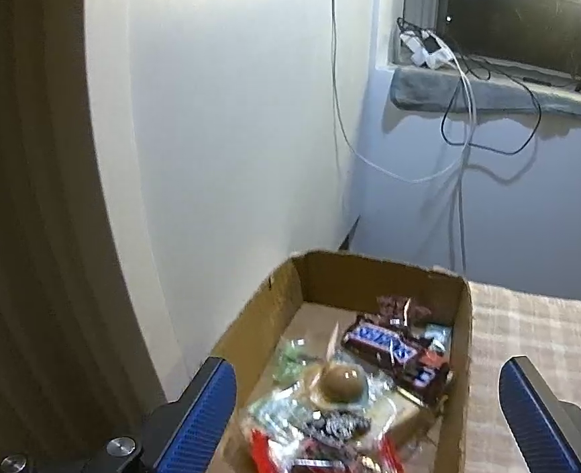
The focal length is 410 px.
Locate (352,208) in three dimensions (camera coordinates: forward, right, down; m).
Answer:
(0.807, 0.122, -0.055)

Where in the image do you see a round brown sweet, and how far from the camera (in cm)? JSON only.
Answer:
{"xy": [343, 383], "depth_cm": 25.4}

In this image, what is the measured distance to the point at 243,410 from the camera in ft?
0.98

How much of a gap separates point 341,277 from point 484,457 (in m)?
0.21

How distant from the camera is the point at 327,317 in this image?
39.1 cm

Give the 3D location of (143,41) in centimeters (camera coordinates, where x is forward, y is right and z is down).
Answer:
(22.5, -9.6, -11.9)

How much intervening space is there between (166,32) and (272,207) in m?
0.26

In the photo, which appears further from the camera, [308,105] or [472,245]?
[472,245]

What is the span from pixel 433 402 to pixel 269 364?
0.14 metres

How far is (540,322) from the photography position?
365 millimetres

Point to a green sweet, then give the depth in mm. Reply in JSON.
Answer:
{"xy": [287, 360], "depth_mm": 339}

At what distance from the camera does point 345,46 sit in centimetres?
58.6

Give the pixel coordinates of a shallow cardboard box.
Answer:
(460,377)

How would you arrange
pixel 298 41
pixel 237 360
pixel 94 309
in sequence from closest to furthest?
pixel 94 309
pixel 237 360
pixel 298 41

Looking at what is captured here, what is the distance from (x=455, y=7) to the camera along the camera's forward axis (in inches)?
49.11

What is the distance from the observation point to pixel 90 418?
0.36m

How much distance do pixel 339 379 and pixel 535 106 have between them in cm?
66.3

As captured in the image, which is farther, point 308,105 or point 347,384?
point 308,105

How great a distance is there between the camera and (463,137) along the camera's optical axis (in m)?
0.73

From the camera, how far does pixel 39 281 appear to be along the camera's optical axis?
0.29 m
